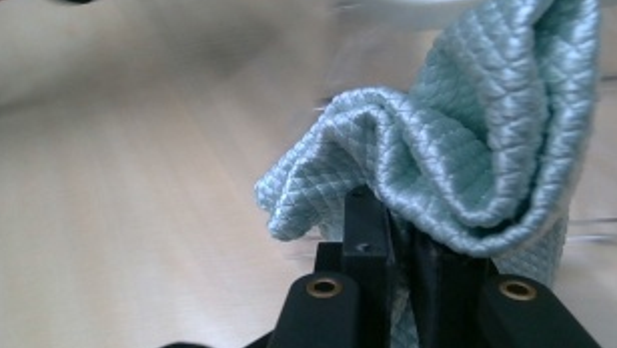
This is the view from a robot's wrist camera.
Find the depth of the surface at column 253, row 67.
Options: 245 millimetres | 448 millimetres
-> 245 millimetres
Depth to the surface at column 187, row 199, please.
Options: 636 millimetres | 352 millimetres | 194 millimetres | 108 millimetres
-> 194 millimetres
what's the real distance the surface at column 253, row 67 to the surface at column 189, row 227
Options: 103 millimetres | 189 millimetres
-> 103 millimetres
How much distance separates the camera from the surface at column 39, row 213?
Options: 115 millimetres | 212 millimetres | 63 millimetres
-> 212 millimetres
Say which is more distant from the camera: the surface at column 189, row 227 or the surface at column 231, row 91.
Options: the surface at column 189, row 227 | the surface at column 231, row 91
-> the surface at column 231, row 91
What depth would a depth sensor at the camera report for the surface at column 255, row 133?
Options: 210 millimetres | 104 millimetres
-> 210 millimetres
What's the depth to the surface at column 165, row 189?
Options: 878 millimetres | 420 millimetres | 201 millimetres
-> 201 millimetres
